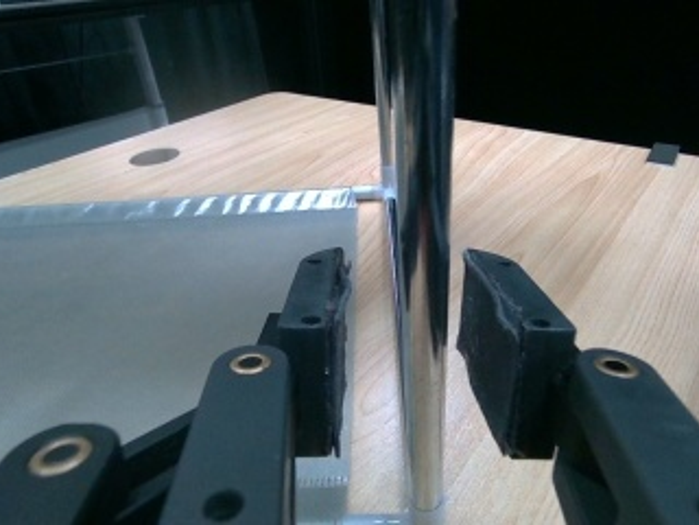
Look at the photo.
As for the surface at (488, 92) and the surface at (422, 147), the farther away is the surface at (488, 92).
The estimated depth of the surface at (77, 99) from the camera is 164.4 centimetres.
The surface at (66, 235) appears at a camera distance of 35.8 centimetres.
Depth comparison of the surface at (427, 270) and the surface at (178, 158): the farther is the surface at (178, 158).
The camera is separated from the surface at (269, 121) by 56.7 centimetres.
